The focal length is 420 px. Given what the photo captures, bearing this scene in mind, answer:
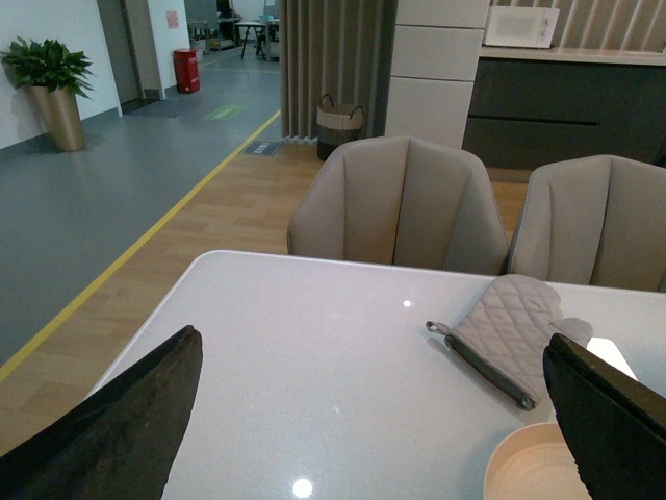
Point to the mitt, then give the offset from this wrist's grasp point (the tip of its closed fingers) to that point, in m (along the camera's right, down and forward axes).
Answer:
(505, 332), offset (0.233, 0.087, 0.479)

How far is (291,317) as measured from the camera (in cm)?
65.3

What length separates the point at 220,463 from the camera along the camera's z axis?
437 mm

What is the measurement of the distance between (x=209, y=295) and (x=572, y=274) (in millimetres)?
728

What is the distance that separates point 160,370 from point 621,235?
96.1 cm

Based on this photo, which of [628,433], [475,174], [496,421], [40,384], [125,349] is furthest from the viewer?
[40,384]

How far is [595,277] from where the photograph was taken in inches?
33.80

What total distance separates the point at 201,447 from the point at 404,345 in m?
0.299

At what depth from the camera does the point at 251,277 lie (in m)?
0.749

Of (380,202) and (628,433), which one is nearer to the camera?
(628,433)

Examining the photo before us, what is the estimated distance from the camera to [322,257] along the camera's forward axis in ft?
3.057

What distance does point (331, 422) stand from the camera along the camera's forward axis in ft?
1.589

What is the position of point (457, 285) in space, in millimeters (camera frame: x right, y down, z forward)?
(222, 54, 738)

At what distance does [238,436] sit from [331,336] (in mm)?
201

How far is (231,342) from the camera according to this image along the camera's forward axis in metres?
0.603

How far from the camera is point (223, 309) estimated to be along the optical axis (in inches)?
26.18

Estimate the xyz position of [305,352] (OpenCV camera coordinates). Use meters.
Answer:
(-0.038, 0.136, 0.585)

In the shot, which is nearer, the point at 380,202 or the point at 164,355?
the point at 164,355
